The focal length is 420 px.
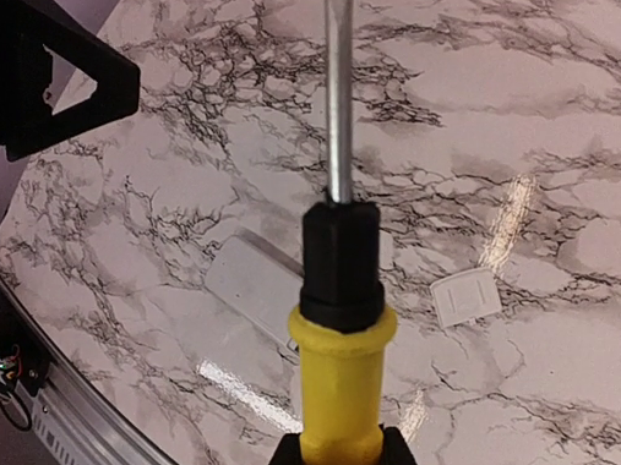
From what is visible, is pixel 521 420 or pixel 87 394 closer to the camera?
pixel 521 420

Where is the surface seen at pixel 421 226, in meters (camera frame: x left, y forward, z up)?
(-0.087, 0.321, 0.004)

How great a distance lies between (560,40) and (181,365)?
461 mm

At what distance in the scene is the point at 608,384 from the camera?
24.3cm

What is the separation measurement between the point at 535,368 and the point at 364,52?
0.314m

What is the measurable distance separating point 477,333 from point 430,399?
0.198 feet

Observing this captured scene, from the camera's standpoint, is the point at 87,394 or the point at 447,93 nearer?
the point at 447,93

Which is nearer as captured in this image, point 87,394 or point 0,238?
point 87,394

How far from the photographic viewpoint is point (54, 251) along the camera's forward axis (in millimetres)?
473

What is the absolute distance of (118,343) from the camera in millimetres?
403

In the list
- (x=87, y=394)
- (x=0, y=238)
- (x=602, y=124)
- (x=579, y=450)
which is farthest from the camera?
(x=0, y=238)

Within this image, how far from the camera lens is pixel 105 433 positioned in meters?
0.386

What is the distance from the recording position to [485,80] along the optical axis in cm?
32.8

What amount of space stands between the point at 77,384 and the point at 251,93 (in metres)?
0.377

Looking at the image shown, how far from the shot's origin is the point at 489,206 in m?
0.306

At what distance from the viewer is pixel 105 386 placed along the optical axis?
0.398m

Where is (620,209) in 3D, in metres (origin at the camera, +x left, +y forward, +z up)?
(-0.240, 0.266, 0.018)

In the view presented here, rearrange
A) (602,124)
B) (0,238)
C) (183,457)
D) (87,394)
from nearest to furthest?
1. (602,124)
2. (183,457)
3. (87,394)
4. (0,238)

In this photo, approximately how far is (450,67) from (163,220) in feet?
1.026

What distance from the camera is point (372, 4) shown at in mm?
387

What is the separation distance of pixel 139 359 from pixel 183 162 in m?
0.206

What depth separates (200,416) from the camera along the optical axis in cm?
35.2

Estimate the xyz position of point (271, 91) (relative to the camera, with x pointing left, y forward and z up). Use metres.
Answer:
(0.040, 0.402, 0.140)
